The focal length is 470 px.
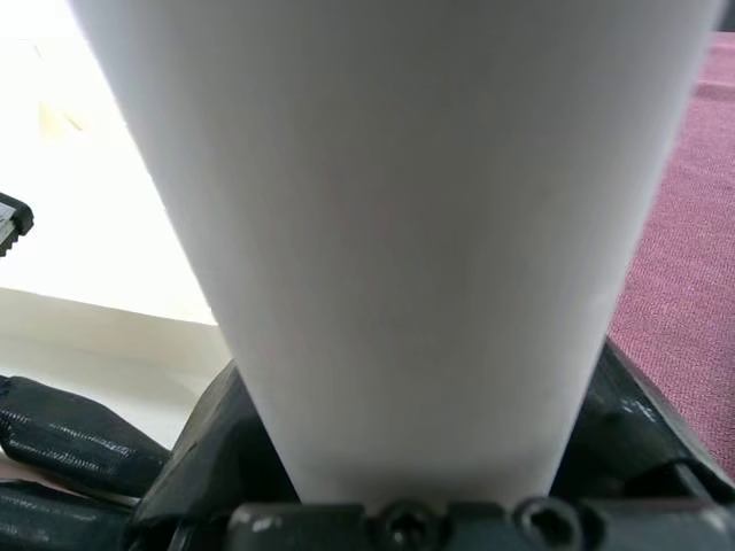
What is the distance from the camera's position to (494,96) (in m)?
0.039

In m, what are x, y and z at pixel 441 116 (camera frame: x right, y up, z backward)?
(0.006, 0.013, -0.040)

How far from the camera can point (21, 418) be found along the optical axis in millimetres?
134

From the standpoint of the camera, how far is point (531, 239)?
0.046 metres

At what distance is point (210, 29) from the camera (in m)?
0.039

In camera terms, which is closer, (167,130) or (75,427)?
(167,130)

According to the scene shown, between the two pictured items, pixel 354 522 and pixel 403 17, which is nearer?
pixel 403 17

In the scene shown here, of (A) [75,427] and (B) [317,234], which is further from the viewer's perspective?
(A) [75,427]

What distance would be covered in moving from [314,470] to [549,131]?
0.167 ft

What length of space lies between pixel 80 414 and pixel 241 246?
0.116m

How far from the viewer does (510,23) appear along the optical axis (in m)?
0.035

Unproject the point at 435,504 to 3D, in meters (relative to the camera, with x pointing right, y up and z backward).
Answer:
(0.010, -0.034, -0.066)

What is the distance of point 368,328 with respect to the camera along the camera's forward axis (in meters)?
0.052

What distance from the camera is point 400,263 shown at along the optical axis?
4.7 centimetres

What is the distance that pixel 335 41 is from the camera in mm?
37

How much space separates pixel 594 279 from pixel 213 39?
0.150 ft

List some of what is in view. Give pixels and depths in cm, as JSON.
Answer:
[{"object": "upright leg", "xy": [402, 230], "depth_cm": 4.5}]
